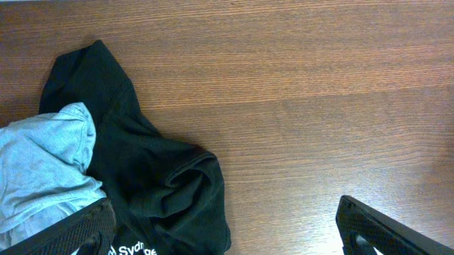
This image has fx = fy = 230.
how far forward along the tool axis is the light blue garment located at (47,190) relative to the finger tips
11.2 centimetres

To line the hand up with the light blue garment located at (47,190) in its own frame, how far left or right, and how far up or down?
left by 18.6 centimetres / down by 9.0 centimetres

